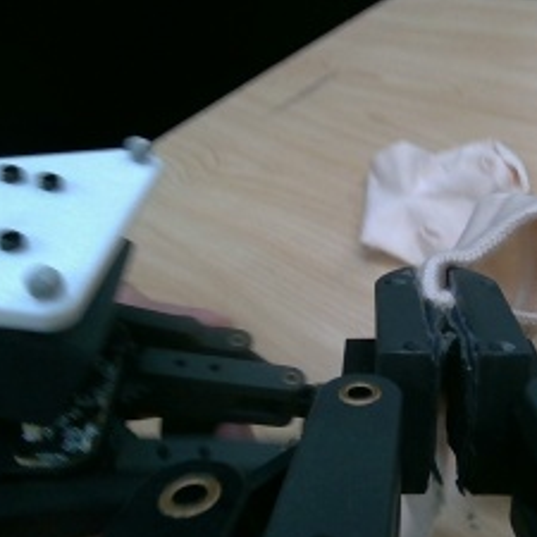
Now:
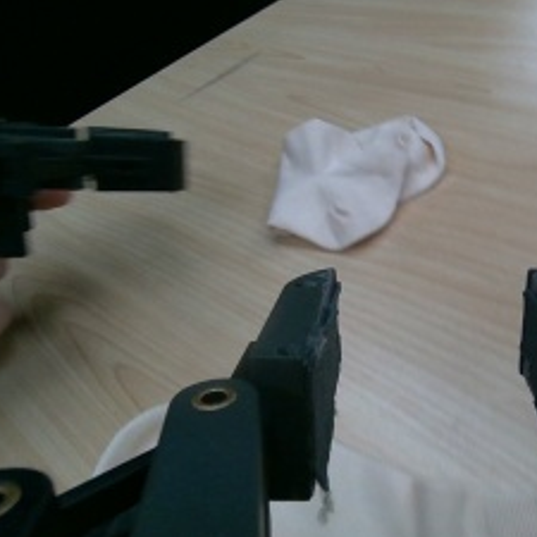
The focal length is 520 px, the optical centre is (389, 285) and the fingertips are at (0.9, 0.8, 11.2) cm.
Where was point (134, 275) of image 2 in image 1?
[231, 284]
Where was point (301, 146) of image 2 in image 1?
[390, 168]
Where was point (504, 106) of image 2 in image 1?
out of view
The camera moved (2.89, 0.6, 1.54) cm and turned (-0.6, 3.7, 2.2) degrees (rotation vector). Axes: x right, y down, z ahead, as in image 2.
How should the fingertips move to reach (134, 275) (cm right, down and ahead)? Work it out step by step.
Match in image 1: (231, 284)
Lens distortion: small
Corrected for the turn = (231, 284) rotated by (0.6, -3.7, -2.2) degrees = (194, 285)
Disparity in x = 194 − 134 = 60 px
Pixels from centre = 194 − 389 = -195 px
Depth = (focal length × move right − pixels from centre × move ahead) / disparity = (520 × 2.89 − (-195) × 1.54) / 60 = (1502.8 − (-300.3)) / 60 = 1803.1 / 60 = 30.1 cm
Right of the camera = (x − centre x) × depth / focal length = (134 − 389) × 30.1 / 520 = -14.8 cm
Down from the camera = (y − centre y) × depth / focal length = (275 − 285) × 30.1 / 520 = -0.6 cm
Offset = (right, down, depth) − fingertips = (-14.8, -0.6, 30.1) − (0.9, 0.8, 11.2) = (-15.7, -1.4, 18.9) cm
Would closing now pinch that exact spot? no
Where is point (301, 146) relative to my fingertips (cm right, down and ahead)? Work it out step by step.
Match in image 1: (390, 168)
Lens distortion: small
Corrected for the turn = (390, 168) rotated by (0.6, -3.7, -2.2) degrees = (352, 163)
Disparity in x = 352 − 301 = 51 px
Pixels from centre = 352 − 389 = -37 px
Depth = (focal length × move right − pixels from centre × move ahead) / disparity = (520 × 2.89 − (-37) × 1.54) / 51 = (1502.8 − (-56.98)) / 51 = 1559.78 / 51 = 30.6 cm
Right of the camera = (x − centre x) × depth / focal length = (301 − 389) × 30.6 / 520 = -5.2 cm
Down from the camera = (y − centre y) × depth / focal length = (146 − 285) × 30.6 / 520 = -8.2 cm
Offset = (right, down, depth) − fingertips = (-5.2, -8.2, 30.6) − (0.9, 0.8, 11.2) = (-6.1, -9.0, 19.4) cm
Would closing now pinch that exact spot? no
